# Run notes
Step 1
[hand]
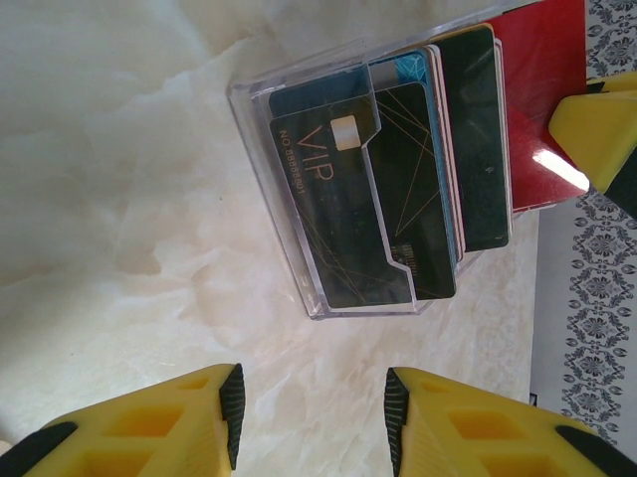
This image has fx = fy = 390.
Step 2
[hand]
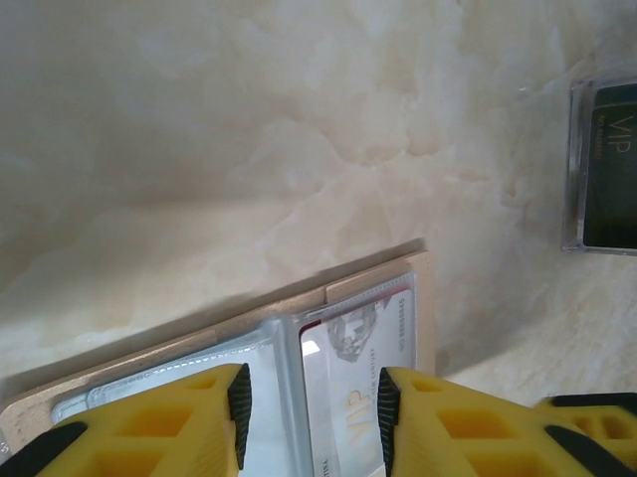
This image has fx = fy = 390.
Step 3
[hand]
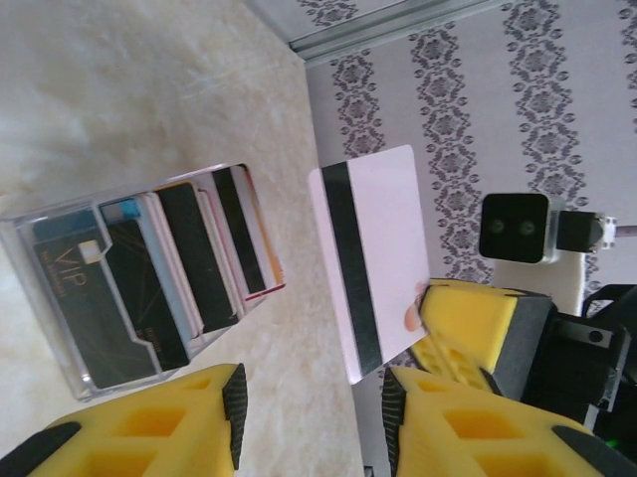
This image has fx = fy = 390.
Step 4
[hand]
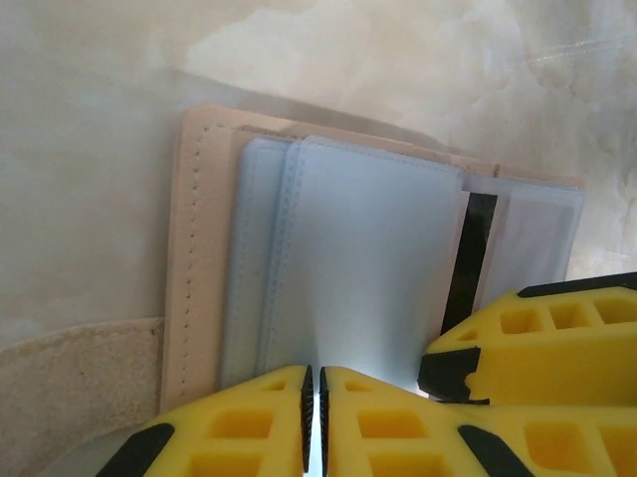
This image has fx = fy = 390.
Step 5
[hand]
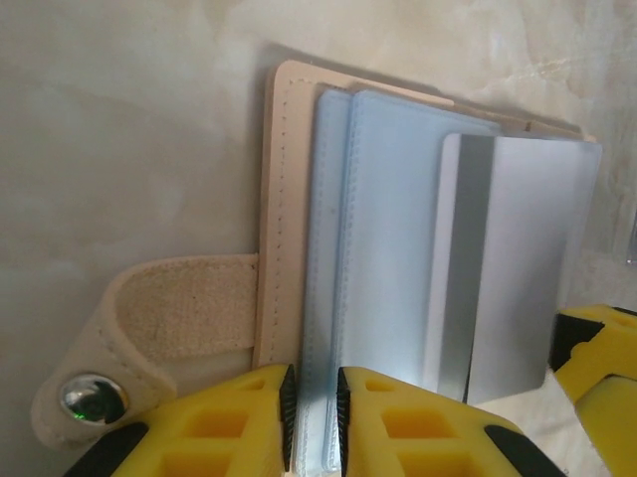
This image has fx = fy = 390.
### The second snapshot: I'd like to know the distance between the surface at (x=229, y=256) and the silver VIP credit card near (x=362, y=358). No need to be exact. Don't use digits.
Seven centimetres.

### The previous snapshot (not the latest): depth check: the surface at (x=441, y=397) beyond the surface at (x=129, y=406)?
Yes.

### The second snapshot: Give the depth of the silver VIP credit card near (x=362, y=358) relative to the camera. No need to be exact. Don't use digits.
Sixteen centimetres.

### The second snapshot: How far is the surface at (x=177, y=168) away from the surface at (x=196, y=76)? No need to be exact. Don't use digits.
Three centimetres.

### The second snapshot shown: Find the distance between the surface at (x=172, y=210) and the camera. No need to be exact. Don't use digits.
Twelve centimetres.

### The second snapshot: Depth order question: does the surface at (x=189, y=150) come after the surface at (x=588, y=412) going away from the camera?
No.

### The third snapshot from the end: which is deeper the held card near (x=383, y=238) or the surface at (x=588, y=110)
The surface at (x=588, y=110).

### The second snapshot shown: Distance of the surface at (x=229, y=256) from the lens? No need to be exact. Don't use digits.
Thirteen centimetres.

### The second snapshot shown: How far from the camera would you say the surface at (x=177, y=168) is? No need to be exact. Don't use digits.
Eleven centimetres.

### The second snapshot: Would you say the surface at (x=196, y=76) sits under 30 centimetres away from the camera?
Yes.

